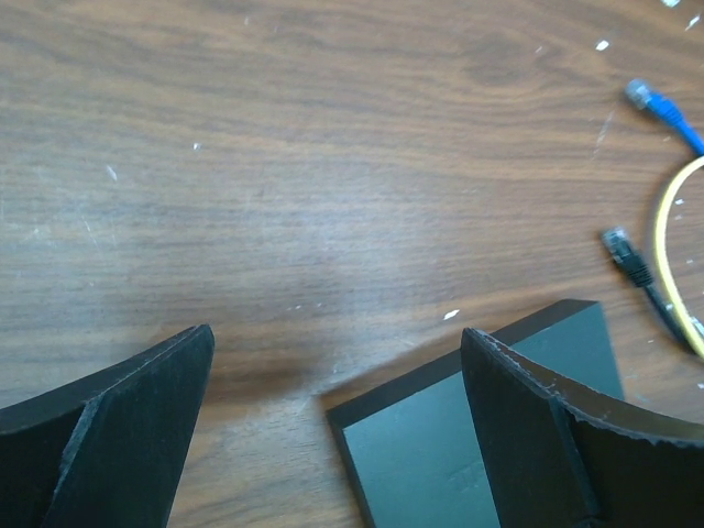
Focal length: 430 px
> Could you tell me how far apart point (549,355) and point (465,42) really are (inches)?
Somewhere around 6.9 inches.
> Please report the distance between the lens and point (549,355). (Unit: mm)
I'd estimate 220 millimeters.
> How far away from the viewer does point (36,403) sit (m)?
0.083 meters from the camera.
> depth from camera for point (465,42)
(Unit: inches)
Around 9.3 inches.
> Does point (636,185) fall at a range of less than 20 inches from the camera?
Yes.
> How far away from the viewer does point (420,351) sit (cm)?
It's roughly 22.3 centimeters from the lens.
